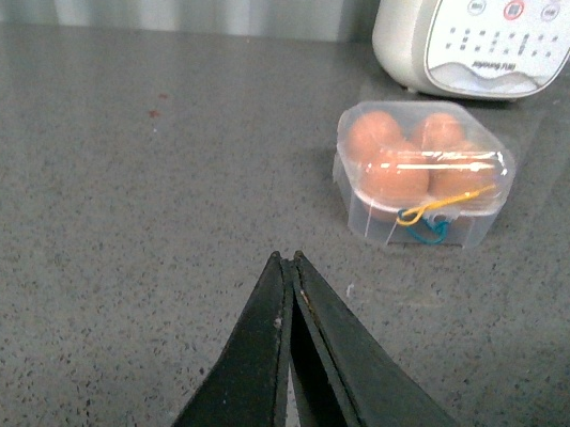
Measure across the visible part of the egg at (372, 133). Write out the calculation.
Real size ≈ 4.2 cm
Endpoints: (346, 150), (394, 120)
Size in pixels = √((394 - 346)² + (150 - 120)²) = 57 px
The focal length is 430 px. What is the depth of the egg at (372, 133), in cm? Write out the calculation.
Distance from the camera = focal length · real size / size in pixels = 430 · 4.2 / 57 = 31.7 cm
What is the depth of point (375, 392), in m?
0.060
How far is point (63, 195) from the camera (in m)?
0.309
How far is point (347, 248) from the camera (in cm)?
27.4
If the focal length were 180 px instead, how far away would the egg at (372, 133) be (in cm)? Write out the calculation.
Distance from the camera = focal length · real size / size in pixels = 180 · 4.2 / 57 = 13.3 cm
